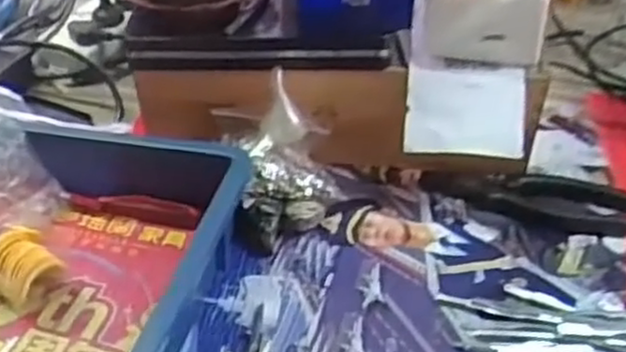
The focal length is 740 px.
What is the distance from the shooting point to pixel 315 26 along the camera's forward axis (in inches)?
23.30

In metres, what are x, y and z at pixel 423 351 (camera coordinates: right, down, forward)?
(0.075, 0.121, 0.519)

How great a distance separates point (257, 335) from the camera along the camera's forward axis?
525mm

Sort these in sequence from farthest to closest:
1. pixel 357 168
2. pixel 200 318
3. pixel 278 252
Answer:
pixel 357 168 → pixel 278 252 → pixel 200 318

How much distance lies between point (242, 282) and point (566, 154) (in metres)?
0.32

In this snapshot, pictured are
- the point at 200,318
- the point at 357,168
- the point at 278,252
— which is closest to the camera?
the point at 200,318

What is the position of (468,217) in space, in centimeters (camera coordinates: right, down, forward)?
(12.6, 3.5, 63.7)

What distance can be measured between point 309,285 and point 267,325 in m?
0.05

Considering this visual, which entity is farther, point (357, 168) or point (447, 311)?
point (357, 168)

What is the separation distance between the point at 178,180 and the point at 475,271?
29.3 cm

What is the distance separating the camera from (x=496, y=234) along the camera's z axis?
2.034ft

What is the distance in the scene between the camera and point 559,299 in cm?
57.1

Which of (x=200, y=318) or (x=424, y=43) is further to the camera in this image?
(x=424, y=43)

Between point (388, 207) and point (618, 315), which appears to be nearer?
point (618, 315)

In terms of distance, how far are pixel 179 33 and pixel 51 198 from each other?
0.18 meters

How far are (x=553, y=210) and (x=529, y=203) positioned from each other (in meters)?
0.02

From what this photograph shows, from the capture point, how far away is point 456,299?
1.815ft

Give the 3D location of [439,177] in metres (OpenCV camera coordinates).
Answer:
(0.108, 0.002, 0.669)

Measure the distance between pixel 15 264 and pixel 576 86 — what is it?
1.827ft

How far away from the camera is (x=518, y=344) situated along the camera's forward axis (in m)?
0.52

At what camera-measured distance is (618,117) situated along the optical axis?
0.75m

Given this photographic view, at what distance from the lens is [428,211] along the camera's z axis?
635 millimetres

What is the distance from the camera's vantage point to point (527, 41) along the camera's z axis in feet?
1.99
